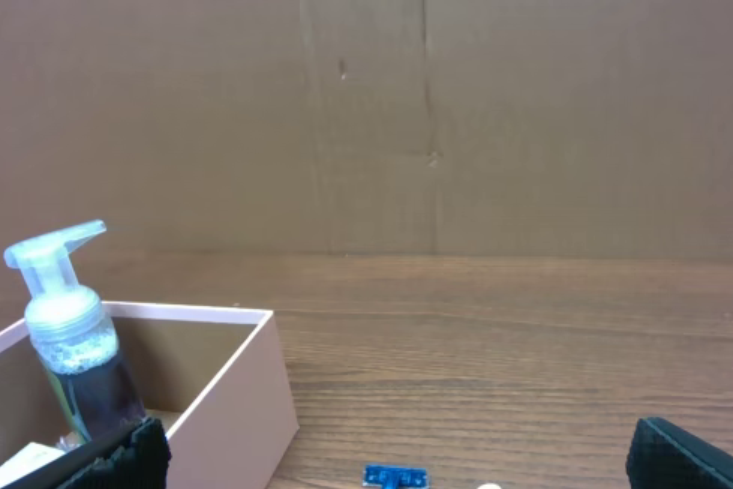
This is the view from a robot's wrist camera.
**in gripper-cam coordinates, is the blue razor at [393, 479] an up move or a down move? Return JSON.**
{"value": "down"}

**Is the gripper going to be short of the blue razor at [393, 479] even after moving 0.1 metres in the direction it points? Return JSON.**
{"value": true}

